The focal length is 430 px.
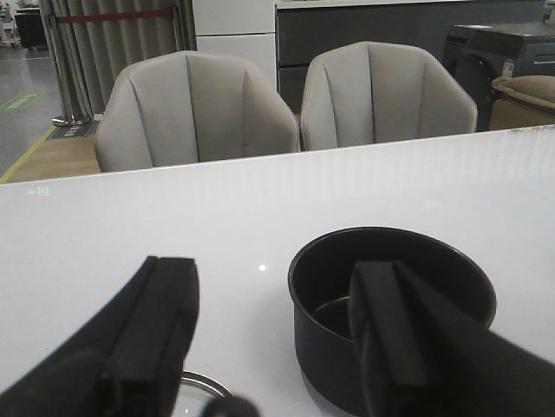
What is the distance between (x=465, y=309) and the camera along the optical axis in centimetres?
37.3

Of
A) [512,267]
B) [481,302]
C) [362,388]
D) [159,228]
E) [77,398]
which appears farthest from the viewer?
[159,228]

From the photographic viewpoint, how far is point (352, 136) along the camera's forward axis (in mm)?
1160

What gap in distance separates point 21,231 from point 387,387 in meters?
0.674

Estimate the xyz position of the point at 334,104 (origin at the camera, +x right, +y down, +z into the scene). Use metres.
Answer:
(0.149, -0.227, 1.126)

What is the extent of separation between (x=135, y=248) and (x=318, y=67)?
733mm

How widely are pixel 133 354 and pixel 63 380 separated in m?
0.012

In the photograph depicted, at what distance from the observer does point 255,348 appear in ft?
1.357

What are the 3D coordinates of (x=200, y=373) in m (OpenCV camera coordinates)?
(-0.070, 0.165, 0.392)

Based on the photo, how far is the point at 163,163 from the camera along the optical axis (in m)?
1.052

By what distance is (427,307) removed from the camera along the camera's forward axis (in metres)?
0.083

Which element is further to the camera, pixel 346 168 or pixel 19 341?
pixel 346 168

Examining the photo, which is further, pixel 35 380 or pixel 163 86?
pixel 163 86

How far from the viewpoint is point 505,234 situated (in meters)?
0.587

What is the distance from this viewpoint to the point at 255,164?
0.833 m

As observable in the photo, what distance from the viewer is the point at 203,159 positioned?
110.4cm

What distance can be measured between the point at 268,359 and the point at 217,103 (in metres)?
0.778

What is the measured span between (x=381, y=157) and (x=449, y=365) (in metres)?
0.798

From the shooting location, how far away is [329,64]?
44.28 inches

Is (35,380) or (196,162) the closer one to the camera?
(35,380)

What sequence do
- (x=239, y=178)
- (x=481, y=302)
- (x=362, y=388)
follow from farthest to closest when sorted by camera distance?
1. (x=239, y=178)
2. (x=481, y=302)
3. (x=362, y=388)

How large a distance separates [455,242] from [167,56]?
806 millimetres

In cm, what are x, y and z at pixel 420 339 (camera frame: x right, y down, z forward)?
(2.8, 2.9, 8.3)
